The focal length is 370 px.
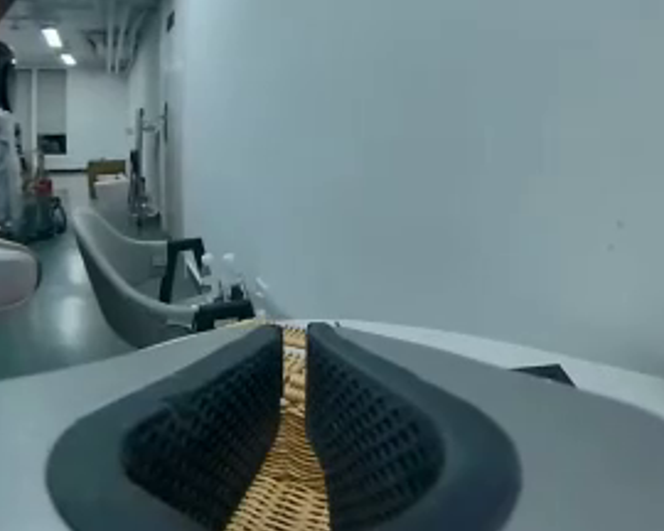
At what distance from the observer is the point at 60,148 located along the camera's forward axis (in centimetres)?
347.3

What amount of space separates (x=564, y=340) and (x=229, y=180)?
4.527ft

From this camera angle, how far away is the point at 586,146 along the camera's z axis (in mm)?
385

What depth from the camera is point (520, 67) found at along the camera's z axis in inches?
16.51

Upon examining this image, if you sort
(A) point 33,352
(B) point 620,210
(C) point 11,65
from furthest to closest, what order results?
(C) point 11,65 → (A) point 33,352 → (B) point 620,210

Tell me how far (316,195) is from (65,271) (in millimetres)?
2495

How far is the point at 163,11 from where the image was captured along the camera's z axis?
271.2 centimetres

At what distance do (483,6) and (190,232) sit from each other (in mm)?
2329

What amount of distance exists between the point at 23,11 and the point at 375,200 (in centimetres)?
470.4

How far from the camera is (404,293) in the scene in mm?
719

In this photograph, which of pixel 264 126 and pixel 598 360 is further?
pixel 264 126

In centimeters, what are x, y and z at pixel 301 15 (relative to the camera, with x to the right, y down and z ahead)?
(-7.2, -64.9, 82.9)

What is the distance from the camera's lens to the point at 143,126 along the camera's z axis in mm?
3429

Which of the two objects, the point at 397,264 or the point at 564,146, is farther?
the point at 397,264

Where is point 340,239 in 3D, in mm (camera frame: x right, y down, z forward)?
(20, -58, 872)

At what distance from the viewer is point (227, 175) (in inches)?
61.11

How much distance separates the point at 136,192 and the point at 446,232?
4.05 m

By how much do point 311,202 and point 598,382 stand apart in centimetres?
73.6

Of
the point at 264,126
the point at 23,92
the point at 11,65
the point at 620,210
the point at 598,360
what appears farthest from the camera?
the point at 23,92

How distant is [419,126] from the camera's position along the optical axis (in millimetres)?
597

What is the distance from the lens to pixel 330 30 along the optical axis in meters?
0.74

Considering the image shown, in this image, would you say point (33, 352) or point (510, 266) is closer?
point (510, 266)

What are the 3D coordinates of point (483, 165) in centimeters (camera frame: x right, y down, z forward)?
(22.1, -13.4, 51.4)
